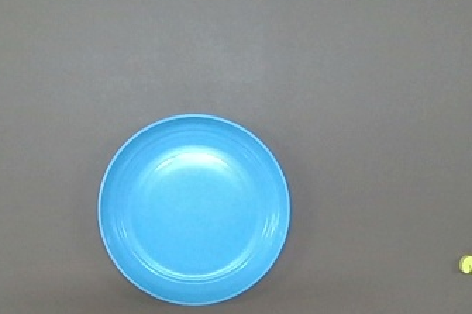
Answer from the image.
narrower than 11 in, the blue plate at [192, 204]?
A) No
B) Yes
B
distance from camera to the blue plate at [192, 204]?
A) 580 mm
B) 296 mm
A
